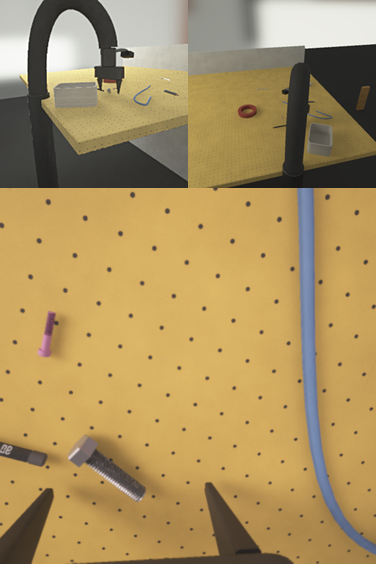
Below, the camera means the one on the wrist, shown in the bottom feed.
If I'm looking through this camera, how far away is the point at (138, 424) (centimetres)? 15.5 cm.
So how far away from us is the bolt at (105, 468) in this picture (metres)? 0.148 m.
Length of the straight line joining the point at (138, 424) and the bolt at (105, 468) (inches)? 1.2 in.
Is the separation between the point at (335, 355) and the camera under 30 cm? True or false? True.
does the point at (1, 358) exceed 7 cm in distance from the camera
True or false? True.
